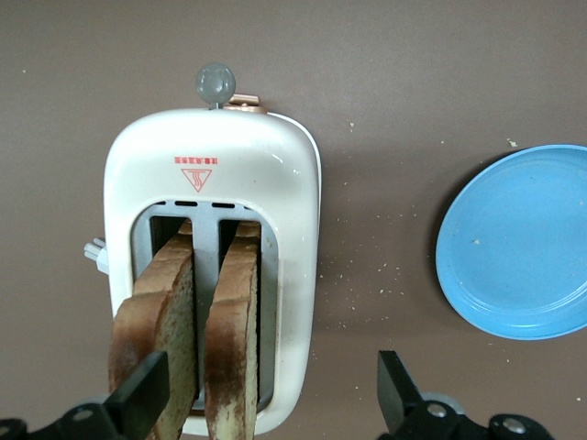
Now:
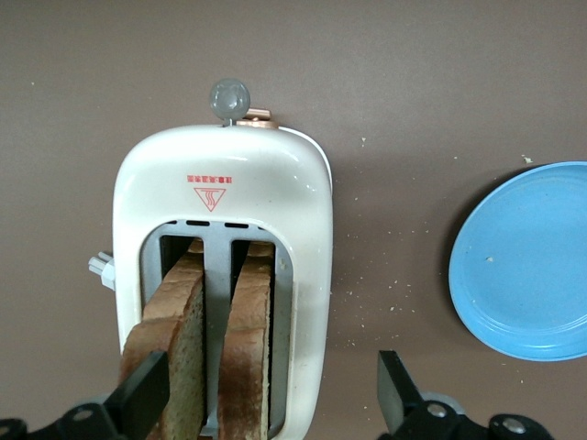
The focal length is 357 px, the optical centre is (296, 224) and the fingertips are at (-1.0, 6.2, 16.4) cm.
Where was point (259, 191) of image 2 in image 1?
[243, 171]
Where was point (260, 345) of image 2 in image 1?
[244, 316]
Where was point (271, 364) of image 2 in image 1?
[260, 339]
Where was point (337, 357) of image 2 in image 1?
[329, 338]
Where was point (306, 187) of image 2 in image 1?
[290, 168]
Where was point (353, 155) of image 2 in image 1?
[341, 140]
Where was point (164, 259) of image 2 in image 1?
[155, 240]
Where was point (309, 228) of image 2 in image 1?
[293, 207]
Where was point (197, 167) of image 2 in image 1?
[184, 148]
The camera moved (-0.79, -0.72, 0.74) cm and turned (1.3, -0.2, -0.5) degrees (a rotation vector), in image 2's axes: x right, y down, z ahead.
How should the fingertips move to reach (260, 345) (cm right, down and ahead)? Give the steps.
In image 1: (244, 316)
Lens distortion: small
Corrected for the turn = (244, 316) rotated by (-1.3, 0.2, 0.5) degrees = (244, 324)
Parallax in y = 324 − 345 = -21 px
Pixels from centre = 324 − 224 = 100 px
Depth = (focal length × move down − pixels from centre × move ahead) ÷ parallax = (357 × (-0.72) − 100 × 0.74) ÷ (-21) = (-257.04 − 74) ÷ (-21) = -331.04 ÷ (-21) = 15.8 cm
Right of the camera = (x − centre x) × depth ÷ focal length = (260 − 296) × 15.8 ÷ 357 = -1.6 cm
Down from the camera = (y − centre y) × depth ÷ focal length = (345 − 224) × 15.8 ÷ 357 = 5.4 cm
From the fingertips = (right, down, depth) − fingertips = (-1.6, 5.4, 15.8) − (-1.0, 6.2, 16.4) = (-0.6, -0.8, -0.6) cm
Between the fingers? yes
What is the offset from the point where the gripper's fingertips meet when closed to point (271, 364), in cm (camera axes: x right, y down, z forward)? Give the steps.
In image 1: (260, 339)
Lens distortion: small
Corrected for the turn = (260, 339) rotated by (-1.3, 0.2, 0.5) degrees = (260, 348)
Parallax in y = 348 − 364 = -16 px
Pixels from centre = 348 − 224 = 124 px
Depth = (focal length × move down − pixels from centre × move ahead) ÷ parallax = (357 × (-0.72) − 124 × 0.74) ÷ (-16) = (-257.04 − 91.76) ÷ (-16) = -348.8 ÷ (-16) = 21.8 cm
Right of the camera = (x − centre x) × depth ÷ focal length = (271 − 296) × 21.8 ÷ 357 = -1.5 cm
Down from the camera = (y − centre y) × depth ÷ focal length = (364 − 224) × 21.8 ÷ 357 = 8.5 cm
From the fingertips = (right, down, depth) − fingertips = (-1.5, 8.5, 21.8) − (-1.0, 6.2, 16.4) = (-0.5, 2.3, 5.4) cm
Between the fingers? no
